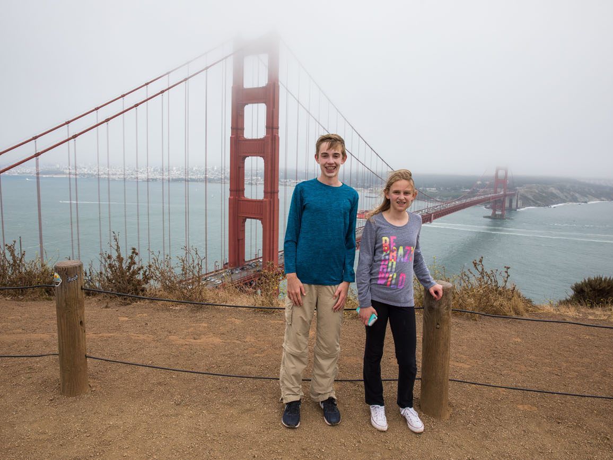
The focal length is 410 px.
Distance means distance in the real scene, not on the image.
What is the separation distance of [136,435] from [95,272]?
4.82 m

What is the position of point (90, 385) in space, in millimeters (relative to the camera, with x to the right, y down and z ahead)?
(-1357, 978, 2588)

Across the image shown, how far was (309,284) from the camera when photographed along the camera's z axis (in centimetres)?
208

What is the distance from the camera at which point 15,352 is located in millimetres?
3238

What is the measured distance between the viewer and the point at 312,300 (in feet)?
6.93

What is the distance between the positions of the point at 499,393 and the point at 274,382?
1475 mm

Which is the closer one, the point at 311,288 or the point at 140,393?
the point at 311,288

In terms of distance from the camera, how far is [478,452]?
80.9 inches

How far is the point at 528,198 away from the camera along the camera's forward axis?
65.1m

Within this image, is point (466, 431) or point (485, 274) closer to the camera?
point (466, 431)

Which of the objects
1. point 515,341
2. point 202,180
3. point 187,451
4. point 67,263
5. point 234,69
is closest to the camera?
point 187,451

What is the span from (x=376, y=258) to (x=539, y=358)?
7.77 feet

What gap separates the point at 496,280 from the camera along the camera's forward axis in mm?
5232

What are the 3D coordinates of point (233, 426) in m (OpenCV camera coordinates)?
(-0.39, 1.04, 2.19)

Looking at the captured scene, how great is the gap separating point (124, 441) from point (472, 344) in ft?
9.68

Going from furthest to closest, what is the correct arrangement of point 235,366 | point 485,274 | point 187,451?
1. point 485,274
2. point 235,366
3. point 187,451

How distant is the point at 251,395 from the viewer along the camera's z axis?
8.28 ft

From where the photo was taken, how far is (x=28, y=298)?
15.6ft

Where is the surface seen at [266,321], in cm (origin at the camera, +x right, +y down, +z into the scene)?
(-41, 93, 419)

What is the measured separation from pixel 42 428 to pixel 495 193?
195 ft

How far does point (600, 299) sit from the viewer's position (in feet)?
21.7

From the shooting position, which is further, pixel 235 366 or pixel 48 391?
pixel 235 366

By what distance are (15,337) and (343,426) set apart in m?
3.02
